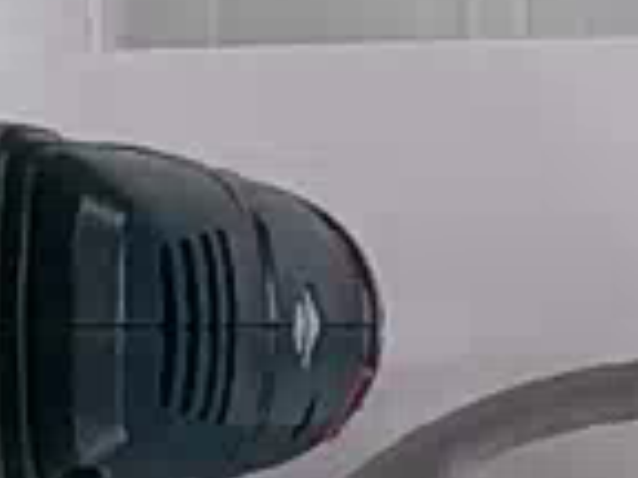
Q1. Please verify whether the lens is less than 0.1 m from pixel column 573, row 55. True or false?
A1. False.

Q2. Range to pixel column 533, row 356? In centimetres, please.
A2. Approximately 34.6 cm.

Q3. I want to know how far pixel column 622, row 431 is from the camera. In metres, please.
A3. Approximately 0.349 m.

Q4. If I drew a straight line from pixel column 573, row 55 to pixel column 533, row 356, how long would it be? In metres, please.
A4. Approximately 0.105 m.

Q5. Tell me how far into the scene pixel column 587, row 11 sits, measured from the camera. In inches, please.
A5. Approximately 36.5 in.

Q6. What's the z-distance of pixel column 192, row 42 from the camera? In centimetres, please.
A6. Approximately 91.0 cm.

